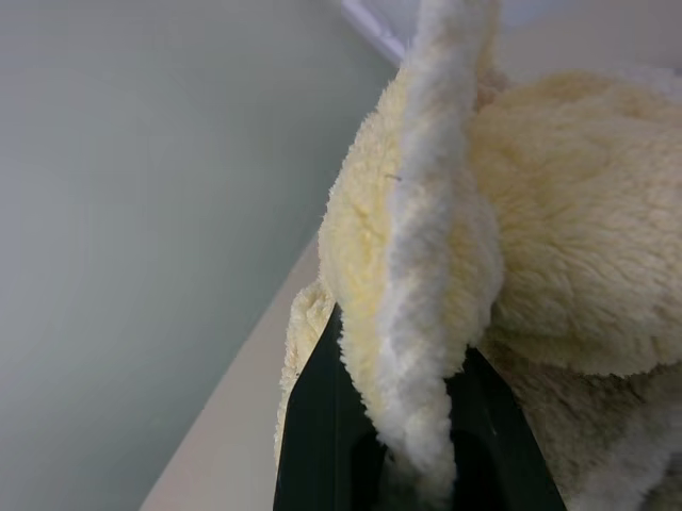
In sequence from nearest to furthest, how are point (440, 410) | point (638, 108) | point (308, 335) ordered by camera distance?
point (440, 410)
point (638, 108)
point (308, 335)

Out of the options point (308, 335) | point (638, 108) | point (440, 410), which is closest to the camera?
point (440, 410)

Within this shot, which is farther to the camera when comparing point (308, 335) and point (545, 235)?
point (308, 335)

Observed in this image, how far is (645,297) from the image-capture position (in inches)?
2.64

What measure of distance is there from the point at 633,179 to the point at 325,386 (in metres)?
0.063

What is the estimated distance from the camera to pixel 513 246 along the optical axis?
0.071 m

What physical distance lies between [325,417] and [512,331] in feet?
0.124

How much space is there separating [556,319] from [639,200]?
0.080 feet

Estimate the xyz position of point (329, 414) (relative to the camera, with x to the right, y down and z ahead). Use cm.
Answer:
(-0.1, 2.3, 6.1)

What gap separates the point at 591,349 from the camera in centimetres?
7.3

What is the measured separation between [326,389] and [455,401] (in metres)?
0.019

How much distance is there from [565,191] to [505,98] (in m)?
0.028

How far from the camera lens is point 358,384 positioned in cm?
6.2

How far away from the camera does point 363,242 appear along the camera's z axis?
0.213 feet

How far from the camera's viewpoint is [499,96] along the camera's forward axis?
0.298 ft

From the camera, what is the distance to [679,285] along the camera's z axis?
0.216ft

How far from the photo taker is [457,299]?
2.42 inches

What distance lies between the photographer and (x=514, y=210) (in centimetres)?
7.3

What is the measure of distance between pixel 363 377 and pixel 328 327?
11 mm

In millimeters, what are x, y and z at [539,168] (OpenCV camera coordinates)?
(38, -16, 77)

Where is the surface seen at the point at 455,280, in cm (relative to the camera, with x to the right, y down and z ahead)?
(1.7, 0.4, 6.1)

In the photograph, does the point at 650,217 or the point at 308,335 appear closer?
the point at 650,217
